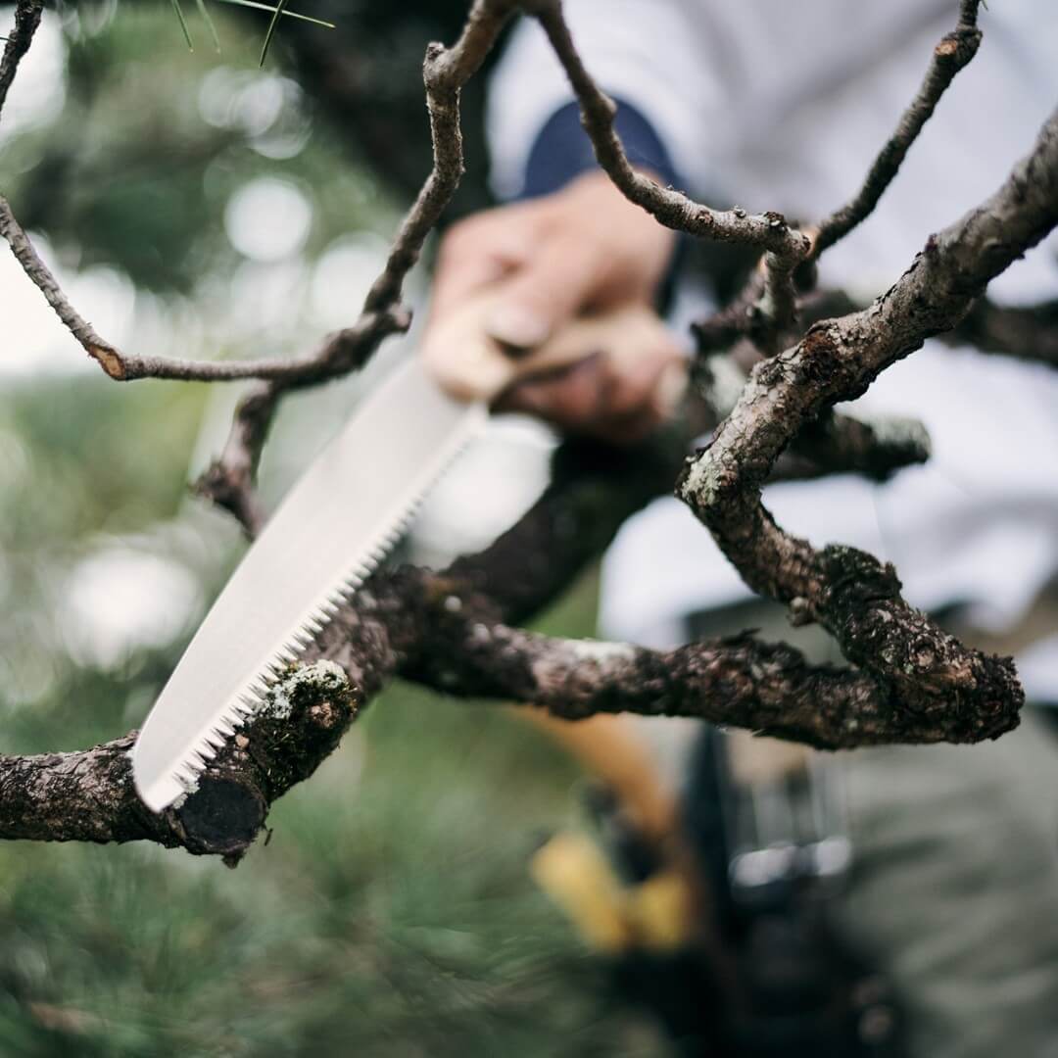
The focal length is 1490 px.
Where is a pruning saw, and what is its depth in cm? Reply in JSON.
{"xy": [344, 531], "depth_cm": 56.0}
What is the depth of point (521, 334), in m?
0.663
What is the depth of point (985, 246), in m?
0.405
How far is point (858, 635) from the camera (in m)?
0.457
